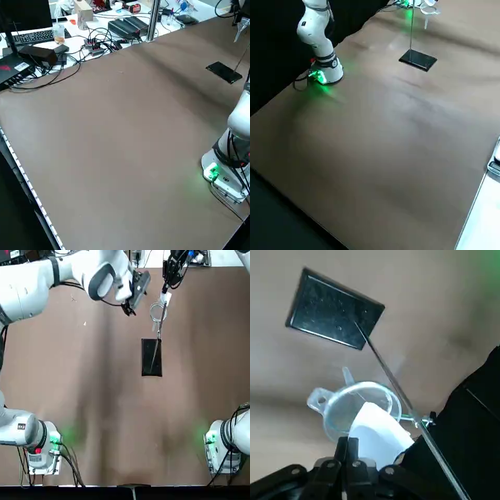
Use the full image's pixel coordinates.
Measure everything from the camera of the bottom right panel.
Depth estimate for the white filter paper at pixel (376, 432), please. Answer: Approx. 18 centimetres
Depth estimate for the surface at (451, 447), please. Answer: Approx. 85 centimetres
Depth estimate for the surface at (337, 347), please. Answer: Approx. 54 centimetres
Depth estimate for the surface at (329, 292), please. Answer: Approx. 43 centimetres
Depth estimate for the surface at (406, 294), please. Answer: Approx. 52 centimetres
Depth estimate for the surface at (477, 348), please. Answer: Approx. 73 centimetres
